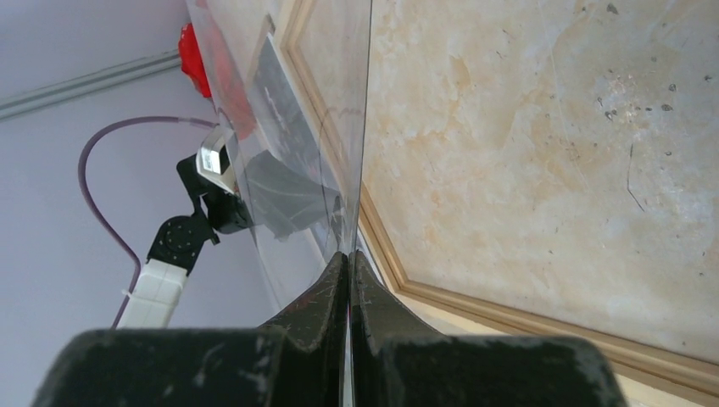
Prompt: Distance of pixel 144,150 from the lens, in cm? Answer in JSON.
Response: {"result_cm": 82.3}

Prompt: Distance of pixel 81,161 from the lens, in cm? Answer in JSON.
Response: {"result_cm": 77.3}

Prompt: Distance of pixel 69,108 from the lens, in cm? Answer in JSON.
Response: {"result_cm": 78.4}

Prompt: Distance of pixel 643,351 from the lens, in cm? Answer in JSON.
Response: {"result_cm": 18.9}

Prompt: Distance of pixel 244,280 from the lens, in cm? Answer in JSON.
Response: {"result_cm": 85.4}

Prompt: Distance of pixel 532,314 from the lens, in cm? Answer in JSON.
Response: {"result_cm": 26.0}

